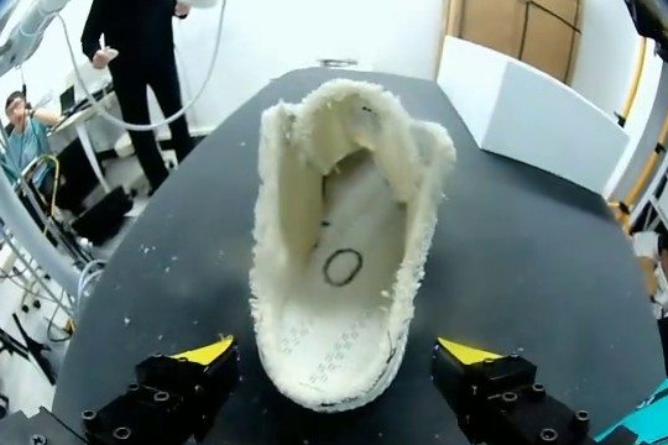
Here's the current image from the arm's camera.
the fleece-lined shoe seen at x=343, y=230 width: 3.2 inches
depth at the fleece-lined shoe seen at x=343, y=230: 7.5 inches
